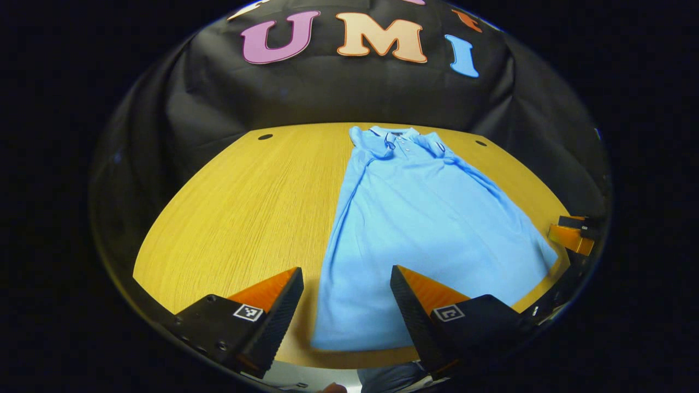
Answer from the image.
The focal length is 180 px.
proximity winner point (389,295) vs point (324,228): point (389,295)
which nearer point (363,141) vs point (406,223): point (406,223)
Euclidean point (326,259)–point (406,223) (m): 0.117
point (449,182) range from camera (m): 0.300
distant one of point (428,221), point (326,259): point (428,221)
